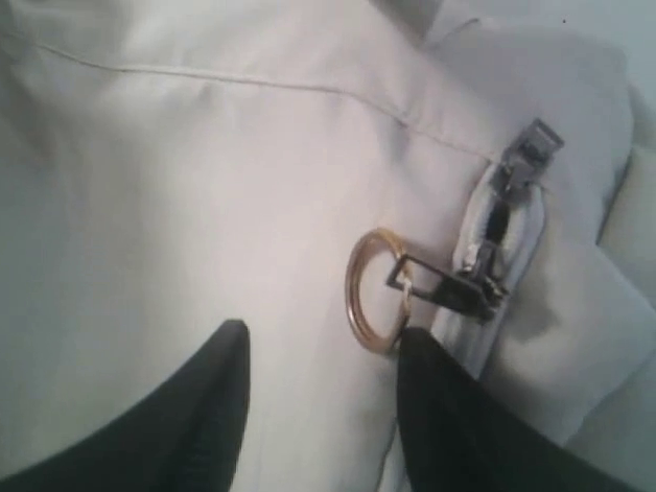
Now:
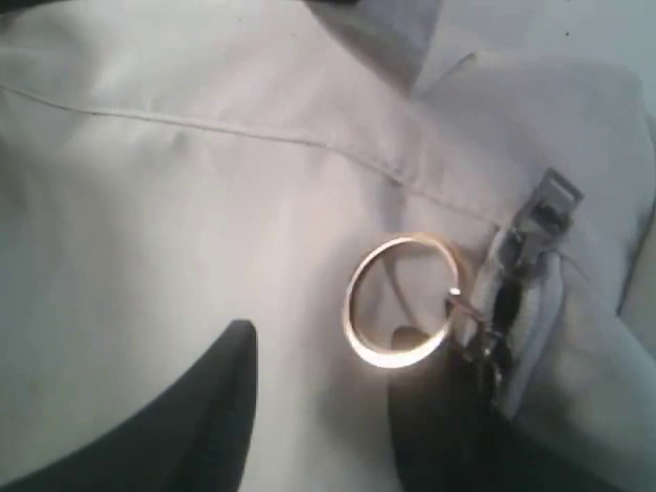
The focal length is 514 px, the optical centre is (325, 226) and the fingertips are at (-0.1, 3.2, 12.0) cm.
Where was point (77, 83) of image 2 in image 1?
[108, 41]
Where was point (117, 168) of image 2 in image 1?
[143, 121]
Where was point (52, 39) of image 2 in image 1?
out of view
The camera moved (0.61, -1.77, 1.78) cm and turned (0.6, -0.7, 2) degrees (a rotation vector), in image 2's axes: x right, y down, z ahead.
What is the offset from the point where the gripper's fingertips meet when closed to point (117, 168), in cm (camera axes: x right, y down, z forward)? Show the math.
In image 1: (143, 121)
Lens distortion: small
Without the rotation = (143, 121) rotated by (-0.6, 0.7, -2) degrees = (147, 133)
Disparity in y = 133 - 168 = -35 px
Pixels from centre = 133 - 226 = -93 px
Depth = (focal length * move down - pixels from centre * move ahead) / disparity = (514 * (-1.77) - (-93) * 1.78) / (-35) = (-909.78 - (-165.54)) / (-35) = -744.24 / (-35) = 21.3 cm
Right of the camera = (x - centre x) * depth / focal length = (117 - 325) * 21.3 / 514 = -8.6 cm
Down from the camera = (y - centre y) * depth / focal length = (168 - 226) * 21.3 / 514 = -2.4 cm
From the fingertips = (right, down, depth) - fingertips = (-8.6, -2.4, 21.3) - (-0.1, 3.2, 12.0) = (-8.5, -5.6, 9.3) cm
Would closing now pinch that exact spot? no
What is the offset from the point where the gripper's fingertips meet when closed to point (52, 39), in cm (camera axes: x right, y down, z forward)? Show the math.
In image 1: out of view, so can't triangulate
Depth ≈ 24.4 cm
Right of the camera ≈ -12.8 cm
Down from the camera ≈ -8.8 cm
From the fingertips = (right, down, depth) - fingertips = (-12.8, -8.8, 24.4) - (-0.1, 3.2, 12.0) = (-12.7, -12.0, 12.4) cm
Would closing now pinch that exact spot? no
